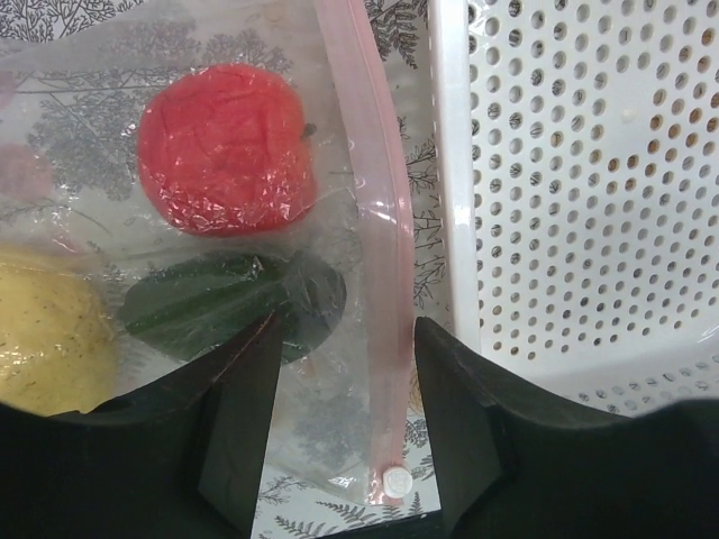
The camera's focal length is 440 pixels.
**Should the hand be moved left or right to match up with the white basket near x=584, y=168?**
Right, judging by the image.

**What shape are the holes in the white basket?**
The holes are small and round.

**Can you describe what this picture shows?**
A dark two-fingered gripper is over a clear pink-edged zip bag holding red, green and yellow produce-like items, next to a white perforated basket on a surface with a plant pattern.

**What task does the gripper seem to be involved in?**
It seems to be handling a clear zip bag with produce-like items in it, perhaps to open or close it.

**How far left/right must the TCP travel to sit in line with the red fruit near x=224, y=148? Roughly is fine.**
Around 4 centimetres to the left.

